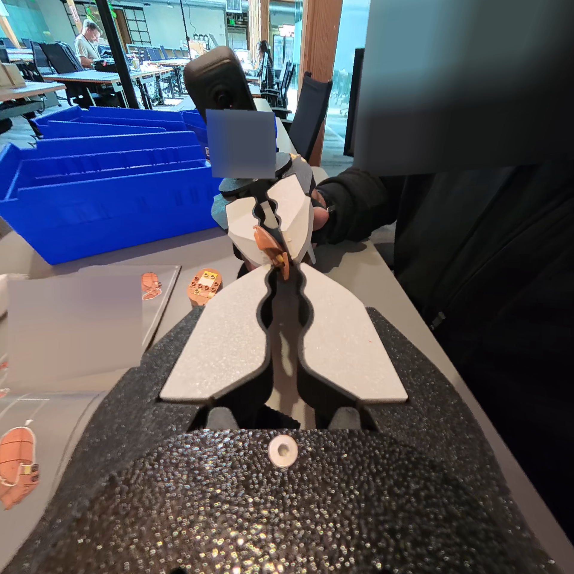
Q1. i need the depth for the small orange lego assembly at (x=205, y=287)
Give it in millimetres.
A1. 277 mm

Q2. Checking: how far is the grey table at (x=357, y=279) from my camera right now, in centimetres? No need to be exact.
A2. 34 cm

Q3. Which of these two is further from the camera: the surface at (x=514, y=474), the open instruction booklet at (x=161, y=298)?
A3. the open instruction booklet at (x=161, y=298)

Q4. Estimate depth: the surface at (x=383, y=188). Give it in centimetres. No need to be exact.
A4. 38 cm

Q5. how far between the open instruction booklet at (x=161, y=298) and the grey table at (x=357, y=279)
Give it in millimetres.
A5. 255 mm

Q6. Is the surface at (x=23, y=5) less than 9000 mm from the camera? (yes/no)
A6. yes

